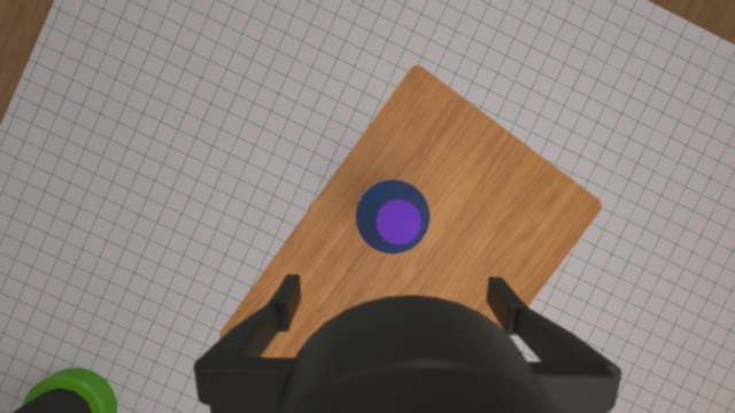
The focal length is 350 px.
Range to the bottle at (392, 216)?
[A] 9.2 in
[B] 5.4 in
[A] 9.2 in
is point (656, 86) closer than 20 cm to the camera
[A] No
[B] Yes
[A] No
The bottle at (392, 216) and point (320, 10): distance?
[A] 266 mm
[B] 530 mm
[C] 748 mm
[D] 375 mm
[A] 266 mm
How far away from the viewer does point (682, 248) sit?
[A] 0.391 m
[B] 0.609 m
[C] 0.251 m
[A] 0.391 m
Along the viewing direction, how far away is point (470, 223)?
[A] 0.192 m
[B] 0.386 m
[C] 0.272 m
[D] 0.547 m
[B] 0.386 m
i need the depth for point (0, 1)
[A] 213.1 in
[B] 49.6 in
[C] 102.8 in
[B] 49.6 in
